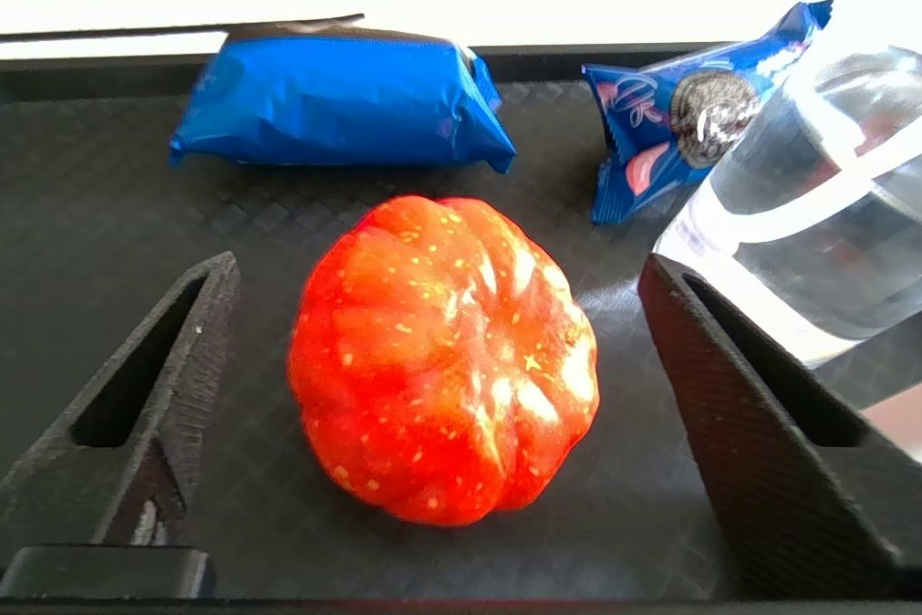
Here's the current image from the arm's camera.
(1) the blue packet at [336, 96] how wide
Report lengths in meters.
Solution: about 0.047 meters
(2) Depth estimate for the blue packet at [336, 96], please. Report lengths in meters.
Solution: about 0.195 meters
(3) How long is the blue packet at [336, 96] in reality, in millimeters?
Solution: about 109 millimeters
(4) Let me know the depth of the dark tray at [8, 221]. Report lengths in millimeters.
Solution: about 207 millimeters
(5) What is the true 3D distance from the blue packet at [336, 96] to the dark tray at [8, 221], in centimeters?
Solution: about 12.5 centimeters
